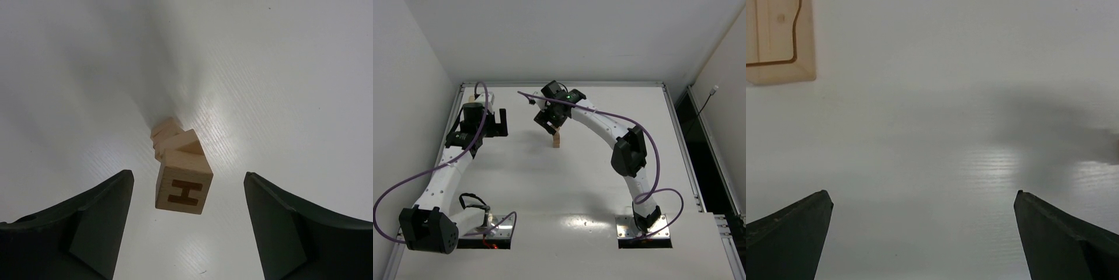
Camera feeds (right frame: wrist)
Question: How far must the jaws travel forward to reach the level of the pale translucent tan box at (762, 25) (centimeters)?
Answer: 26.8

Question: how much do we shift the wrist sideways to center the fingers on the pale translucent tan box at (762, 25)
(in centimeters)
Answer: left 19.1

